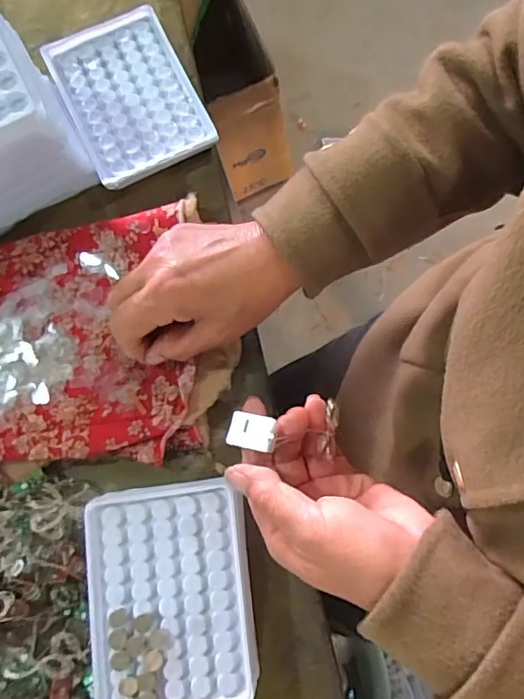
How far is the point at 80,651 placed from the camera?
13.42 inches

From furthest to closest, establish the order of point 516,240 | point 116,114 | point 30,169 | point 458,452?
point 116,114, point 30,169, point 458,452, point 516,240

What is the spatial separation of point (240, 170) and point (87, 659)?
0.887 meters

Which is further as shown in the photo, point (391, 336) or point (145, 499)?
point (391, 336)

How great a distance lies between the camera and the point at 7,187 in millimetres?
368

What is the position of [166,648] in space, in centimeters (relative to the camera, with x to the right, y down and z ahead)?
(-5.5, 17.9, 32.1)

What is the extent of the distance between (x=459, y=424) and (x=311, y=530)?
0.301ft

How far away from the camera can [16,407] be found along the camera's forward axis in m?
0.370

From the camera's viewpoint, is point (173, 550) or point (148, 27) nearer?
point (173, 550)

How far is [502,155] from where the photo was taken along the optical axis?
0.989 feet

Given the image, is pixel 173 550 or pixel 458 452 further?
pixel 173 550

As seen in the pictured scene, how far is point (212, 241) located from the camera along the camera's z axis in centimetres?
32.0

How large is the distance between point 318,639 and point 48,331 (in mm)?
279

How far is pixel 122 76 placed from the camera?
1.349 ft

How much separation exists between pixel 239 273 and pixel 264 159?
2.578ft

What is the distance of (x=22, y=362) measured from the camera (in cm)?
37.7

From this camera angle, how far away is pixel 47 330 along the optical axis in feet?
1.253

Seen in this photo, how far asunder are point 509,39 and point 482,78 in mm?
23

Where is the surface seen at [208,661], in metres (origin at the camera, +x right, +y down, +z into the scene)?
(-0.030, 0.187, 0.319)

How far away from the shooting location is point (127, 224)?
1.257 ft

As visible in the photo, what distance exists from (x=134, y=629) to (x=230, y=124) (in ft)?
2.615

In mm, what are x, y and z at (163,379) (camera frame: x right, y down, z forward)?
(-66, 20, 369)

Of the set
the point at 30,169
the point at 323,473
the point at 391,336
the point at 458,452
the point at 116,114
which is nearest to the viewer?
the point at 458,452
